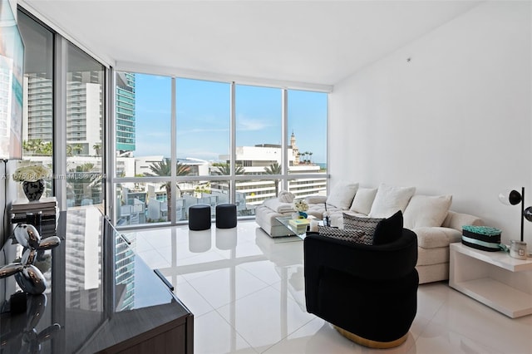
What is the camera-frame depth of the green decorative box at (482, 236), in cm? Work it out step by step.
Edges: (461, 236), (500, 239)
Real span across the line of sight ≈ 37.9 cm
Apparent span = √((500 − 461)² + (239 − 236)²) = 39 px
Focal length ≈ 270 px
Depth = focal length × real span / apparent span = 270 × 37.9 / 39 = 262.4 cm
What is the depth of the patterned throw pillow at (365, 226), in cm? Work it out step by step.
Edges: (342, 214), (382, 219)
Real span across the line of sight ≈ 30.6 cm
Apparent span = √((382 − 342)² + (219 − 214)²) = 40 px
Depth = focal length × real span / apparent span = 270 × 30.6 / 40 = 206.6 cm
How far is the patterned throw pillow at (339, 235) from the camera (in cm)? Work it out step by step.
Edges: (318, 231), (364, 237)
Real span across the line of sight ≈ 33.7 cm
Apparent span = √((364 − 318)² + (237 − 231)²) = 46 px
Depth = focal length × real span / apparent span = 270 × 33.7 / 46 = 197.8 cm
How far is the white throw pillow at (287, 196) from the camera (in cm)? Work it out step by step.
Edges: (277, 196), (295, 196)
Real span across the line of sight ≈ 32.3 cm
Apparent span = 295 − 277 = 18 px
Depth = focal length × real span / apparent span = 270 × 32.3 / 18 = 484.5 cm
